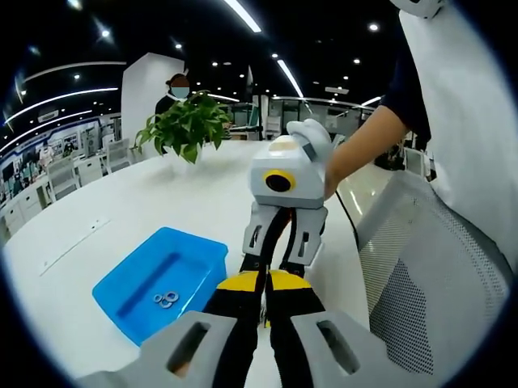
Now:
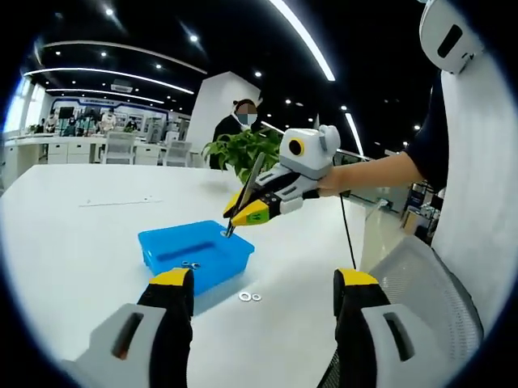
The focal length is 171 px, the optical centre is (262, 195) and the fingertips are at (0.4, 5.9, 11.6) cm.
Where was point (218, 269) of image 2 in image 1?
[199, 289]
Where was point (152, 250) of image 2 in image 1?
[111, 306]
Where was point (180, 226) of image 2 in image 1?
[133, 253]
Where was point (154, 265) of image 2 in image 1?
[119, 323]
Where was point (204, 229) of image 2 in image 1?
[160, 241]
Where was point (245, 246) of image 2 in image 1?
[217, 248]
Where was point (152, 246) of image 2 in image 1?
[110, 299]
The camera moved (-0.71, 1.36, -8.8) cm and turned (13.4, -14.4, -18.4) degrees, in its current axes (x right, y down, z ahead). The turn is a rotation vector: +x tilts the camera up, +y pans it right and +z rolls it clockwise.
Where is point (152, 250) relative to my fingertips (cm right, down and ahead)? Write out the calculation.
In image 1: (111, 306)
Lens distortion: too large to triangulate
Estimated depth ≈ 23.5 cm
Right of the camera ≈ -18.6 cm
Down from the camera ≈ 9.5 cm
From the fingertips = (right, down, depth) - fingertips = (-18.6, 9.5, 23.5) - (0.4, 5.9, 11.6) = (-19.0, 3.6, 11.9) cm
Would the fingertips close on that exact spot? no
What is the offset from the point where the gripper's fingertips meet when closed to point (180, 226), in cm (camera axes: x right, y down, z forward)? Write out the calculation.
In image 1: (133, 253)
Lens distortion: noticeable, but triangulation still works here
Without the rotation = (133, 253) rotated by (-13.4, 14.4, 18.4) degrees = (167, 252)
Parallax in y = 252 - 226 = 26 px
Pixels from centre = 252 - 195 = 57 px
Depth = (focal length · move down - pixels from centre · move ahead) / parallax = (171 · 1.36 - 57 · (-8.8)) / 26 = (232.56 - (-501.6)) / 26 = 734.16 / 26 = 28.2 cm
Right of the camera ≈ -14.8 cm
Down from the camera ≈ 5.8 cm
From the fingertips = (right, down, depth) - fingertips = (-14.8, 5.8, 28.2) - (0.4, 5.9, 11.6) = (-15.2, -0.1, 16.6) cm
Would the fingertips close on that exact spot? no
